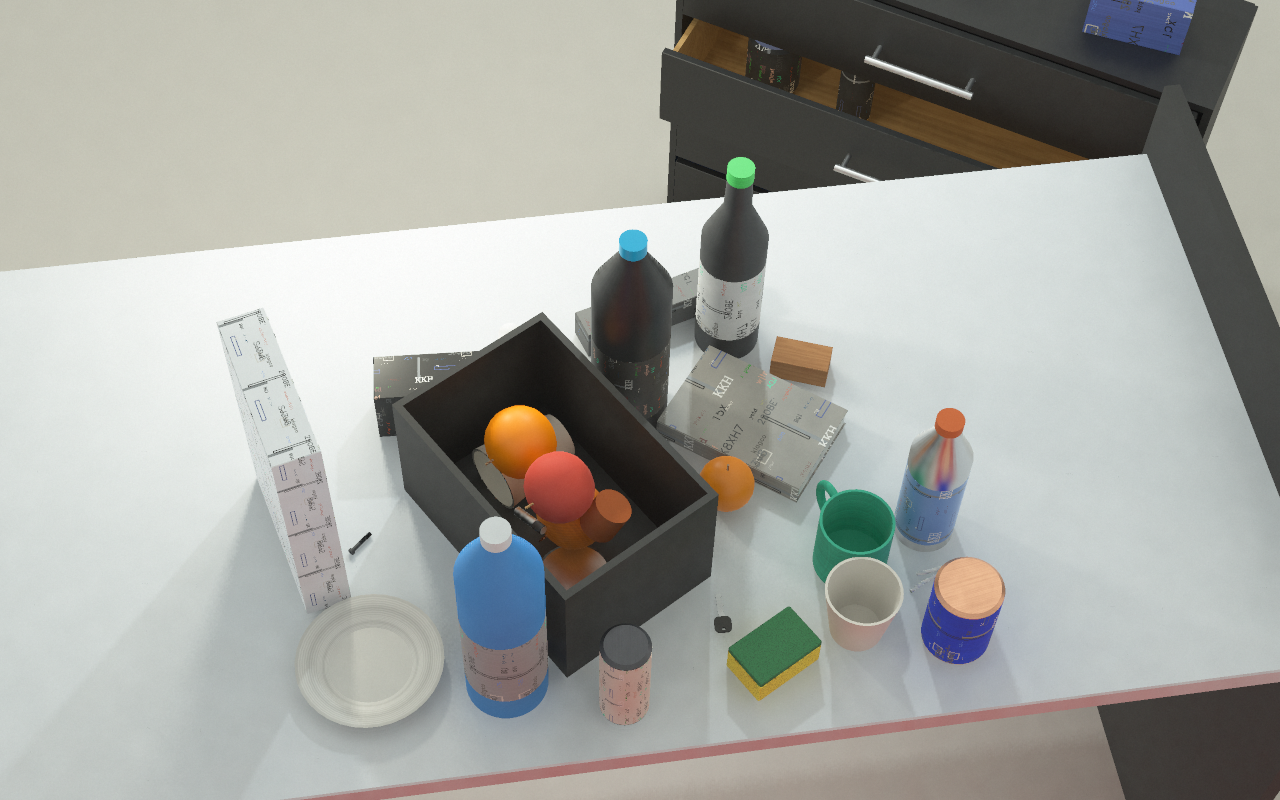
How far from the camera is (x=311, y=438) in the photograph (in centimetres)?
193.9

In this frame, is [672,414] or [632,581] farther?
[672,414]

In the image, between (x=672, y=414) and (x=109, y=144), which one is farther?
(x=109, y=144)

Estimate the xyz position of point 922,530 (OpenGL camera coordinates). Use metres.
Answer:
(0.309, -0.143, -2.185)

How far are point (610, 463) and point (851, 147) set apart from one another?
854mm

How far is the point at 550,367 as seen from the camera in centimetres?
223.5

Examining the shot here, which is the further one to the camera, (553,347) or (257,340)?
(553,347)

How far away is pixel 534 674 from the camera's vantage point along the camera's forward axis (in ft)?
6.702

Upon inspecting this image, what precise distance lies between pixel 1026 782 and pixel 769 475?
0.955m

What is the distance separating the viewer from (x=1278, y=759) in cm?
235.8

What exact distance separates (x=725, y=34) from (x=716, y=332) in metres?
0.954

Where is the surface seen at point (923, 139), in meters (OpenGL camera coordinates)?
(0.429, 0.394, -3.021)

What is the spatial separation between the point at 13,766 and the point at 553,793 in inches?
40.65

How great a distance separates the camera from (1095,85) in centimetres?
268.9

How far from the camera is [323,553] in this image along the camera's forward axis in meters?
2.078

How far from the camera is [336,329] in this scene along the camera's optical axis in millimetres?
2380

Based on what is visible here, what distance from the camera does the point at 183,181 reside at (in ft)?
11.737
